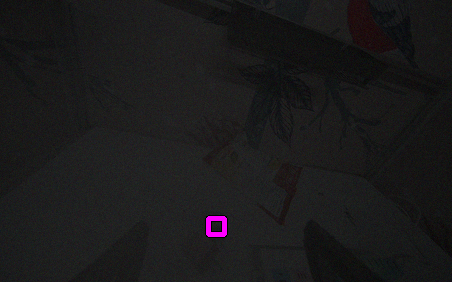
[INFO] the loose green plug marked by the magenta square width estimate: 45 millimetres
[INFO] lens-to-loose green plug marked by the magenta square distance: 321 millimetres
